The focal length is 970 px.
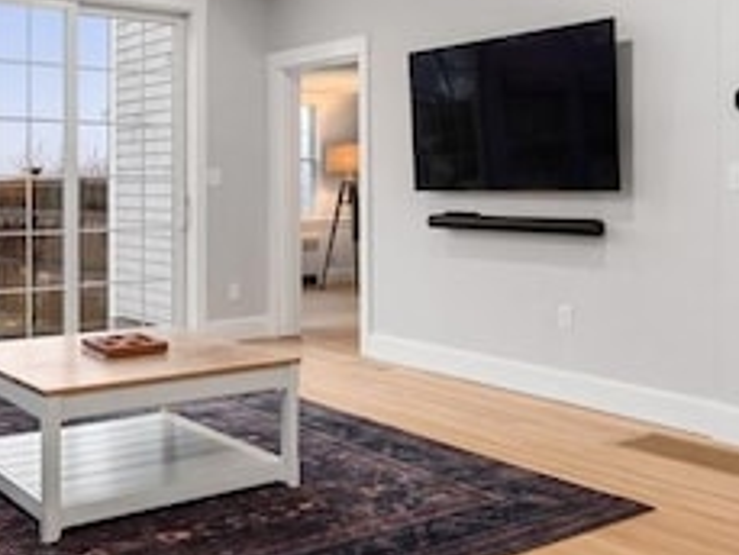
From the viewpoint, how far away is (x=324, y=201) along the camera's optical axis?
1107cm

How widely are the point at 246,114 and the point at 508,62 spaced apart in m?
2.35

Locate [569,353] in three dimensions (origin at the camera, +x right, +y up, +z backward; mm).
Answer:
(993, -360, -5139)

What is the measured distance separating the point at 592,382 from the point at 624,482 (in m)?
1.19

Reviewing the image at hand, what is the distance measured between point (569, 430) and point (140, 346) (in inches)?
80.3

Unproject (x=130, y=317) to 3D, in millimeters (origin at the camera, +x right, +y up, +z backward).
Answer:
(-1707, -267, -6789)

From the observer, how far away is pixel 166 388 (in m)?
3.31

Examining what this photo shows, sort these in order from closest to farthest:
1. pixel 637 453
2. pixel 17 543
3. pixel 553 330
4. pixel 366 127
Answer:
pixel 17 543, pixel 637 453, pixel 553 330, pixel 366 127

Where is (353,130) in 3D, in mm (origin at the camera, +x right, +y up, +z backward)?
(-218, 1723, -11092)

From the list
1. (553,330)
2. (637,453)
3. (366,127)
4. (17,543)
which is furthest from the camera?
(366,127)

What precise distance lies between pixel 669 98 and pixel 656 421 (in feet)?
4.92

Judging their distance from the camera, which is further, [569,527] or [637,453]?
[637,453]

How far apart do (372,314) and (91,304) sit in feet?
6.09

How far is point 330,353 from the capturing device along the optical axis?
6.53 metres

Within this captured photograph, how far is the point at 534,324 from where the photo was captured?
17.4 feet

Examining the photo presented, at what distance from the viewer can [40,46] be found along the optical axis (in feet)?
19.4

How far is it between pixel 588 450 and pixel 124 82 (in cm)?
398

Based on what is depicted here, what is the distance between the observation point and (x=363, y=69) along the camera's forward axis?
6.18 meters

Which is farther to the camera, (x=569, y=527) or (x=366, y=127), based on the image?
(x=366, y=127)

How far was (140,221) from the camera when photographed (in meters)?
6.67

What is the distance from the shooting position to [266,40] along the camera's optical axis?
691 cm

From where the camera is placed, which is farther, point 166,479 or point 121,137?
point 121,137

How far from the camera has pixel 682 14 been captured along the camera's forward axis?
4496 mm
